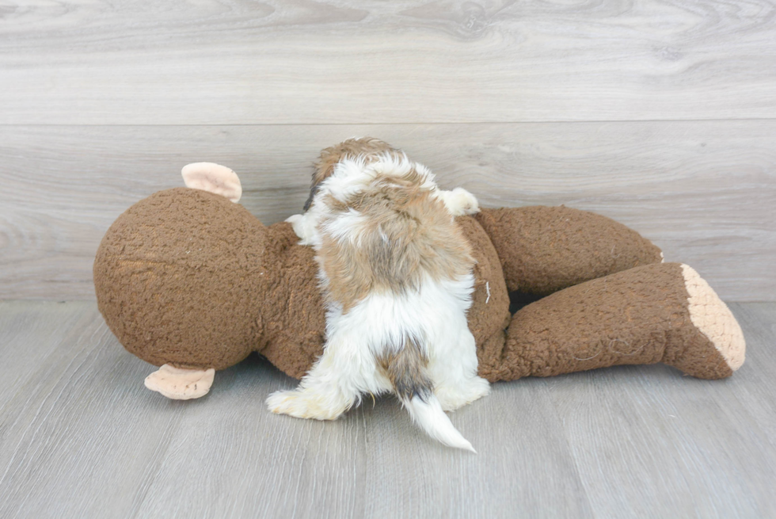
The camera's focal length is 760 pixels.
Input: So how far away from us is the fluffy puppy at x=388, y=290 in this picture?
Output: ~24.3 inches
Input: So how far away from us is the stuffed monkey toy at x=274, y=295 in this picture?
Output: ~26.2 inches
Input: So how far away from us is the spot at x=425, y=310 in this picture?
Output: ~24.4 inches
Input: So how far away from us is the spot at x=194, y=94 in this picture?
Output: ~29.4 inches
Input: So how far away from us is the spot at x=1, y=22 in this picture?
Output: ~28.8 inches
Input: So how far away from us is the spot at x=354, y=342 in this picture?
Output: ~24.6 inches
